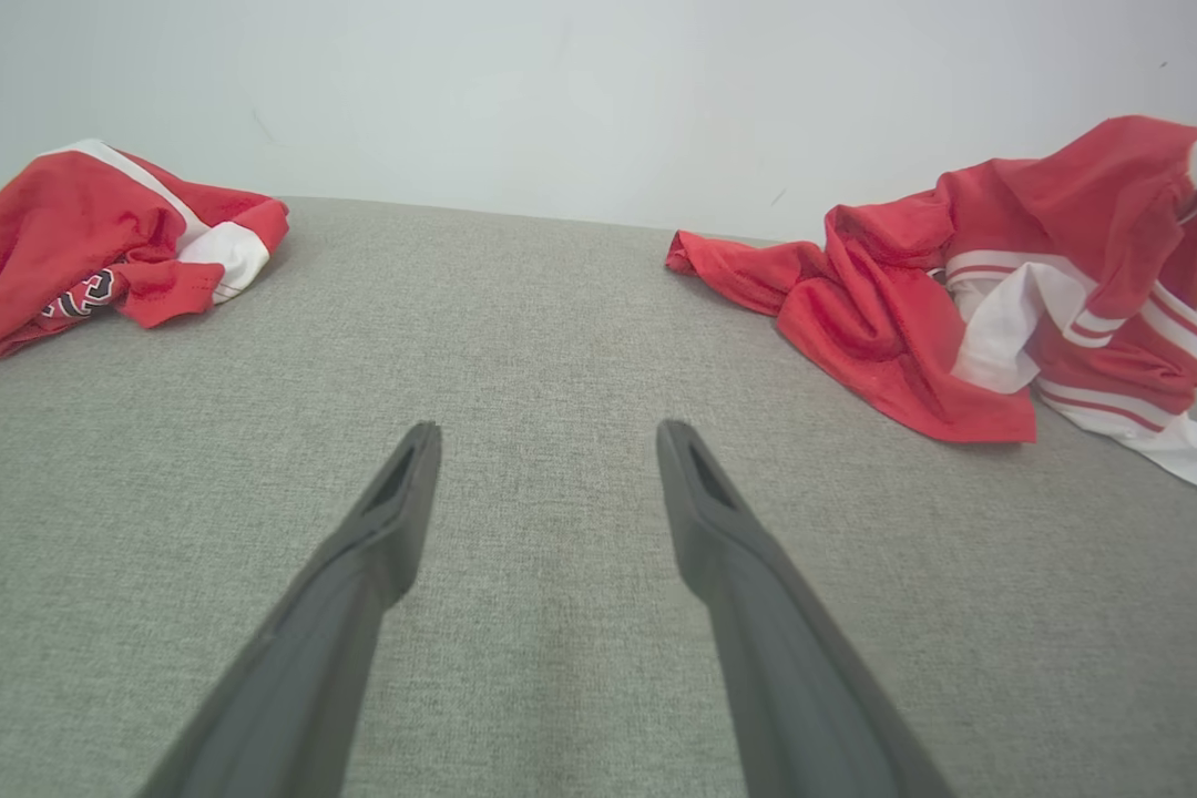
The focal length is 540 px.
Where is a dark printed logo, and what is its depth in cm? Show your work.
Position in the image: (99, 288)
Edges: (55, 317), (114, 280)
Apparent size = √((114 − 55)² + (317 − 280)²) = 70 px
True size ≈ 3.6 cm
Distance from the camera = focal length × true size / apparent size = 540 × 3.6 / 70 = 27.8 cm
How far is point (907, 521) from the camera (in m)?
0.22
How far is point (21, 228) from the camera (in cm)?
27.1
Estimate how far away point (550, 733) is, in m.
0.16
